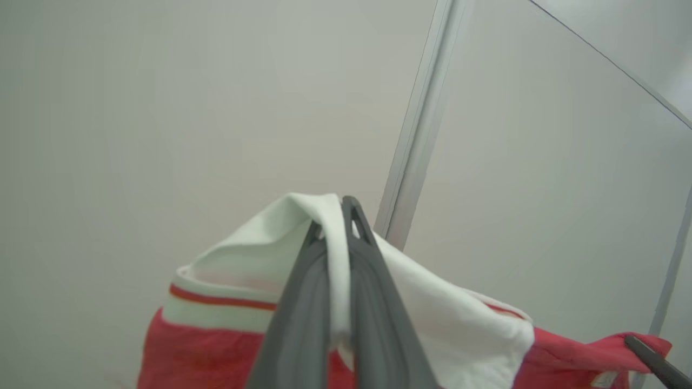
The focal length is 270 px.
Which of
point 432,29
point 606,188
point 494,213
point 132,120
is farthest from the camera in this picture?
point 606,188

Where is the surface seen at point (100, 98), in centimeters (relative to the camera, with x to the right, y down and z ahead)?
(-28.7, -10.5, 29.6)

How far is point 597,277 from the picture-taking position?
613mm

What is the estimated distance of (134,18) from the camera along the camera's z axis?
0.995 feet

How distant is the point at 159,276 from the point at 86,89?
23.9cm

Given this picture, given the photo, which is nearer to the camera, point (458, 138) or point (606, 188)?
point (458, 138)

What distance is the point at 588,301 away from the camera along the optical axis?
2.005ft

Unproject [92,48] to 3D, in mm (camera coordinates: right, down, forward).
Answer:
(-295, -162, 290)

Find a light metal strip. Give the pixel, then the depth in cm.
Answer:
(417, 125), 41.7 cm

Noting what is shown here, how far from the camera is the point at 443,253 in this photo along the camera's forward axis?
1.535 ft

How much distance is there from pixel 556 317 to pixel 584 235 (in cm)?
19.7

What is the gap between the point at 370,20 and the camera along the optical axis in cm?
38.4

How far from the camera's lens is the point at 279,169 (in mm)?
371

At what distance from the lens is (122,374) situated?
31.7 cm

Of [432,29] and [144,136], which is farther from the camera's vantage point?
[432,29]

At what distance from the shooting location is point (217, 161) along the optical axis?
34.3cm

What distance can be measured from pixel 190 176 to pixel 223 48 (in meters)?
0.17

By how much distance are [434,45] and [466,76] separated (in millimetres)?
73

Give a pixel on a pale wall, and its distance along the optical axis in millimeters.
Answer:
(135,108), 309 millimeters
